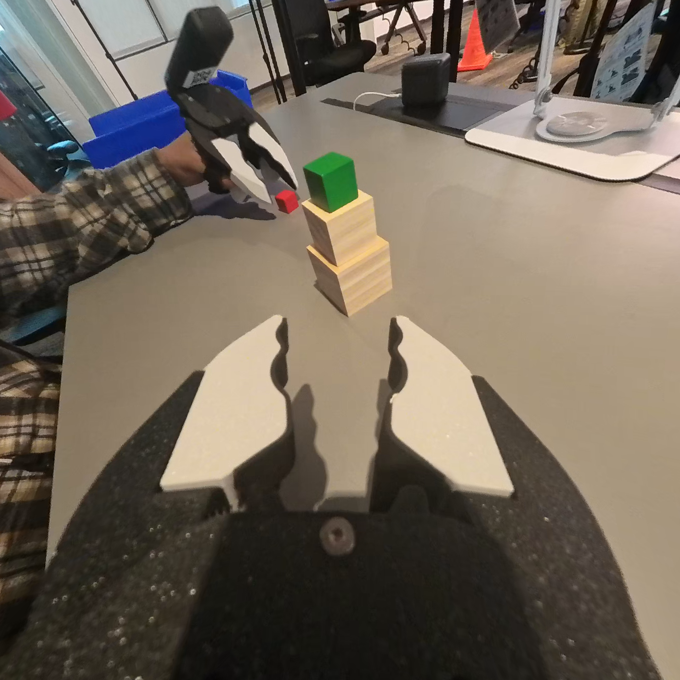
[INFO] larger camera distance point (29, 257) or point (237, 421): point (29, 257)
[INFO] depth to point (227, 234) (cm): 39.1
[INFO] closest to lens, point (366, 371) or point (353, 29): point (366, 371)
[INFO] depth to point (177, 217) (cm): 42.5
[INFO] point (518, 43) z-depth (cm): 310.8
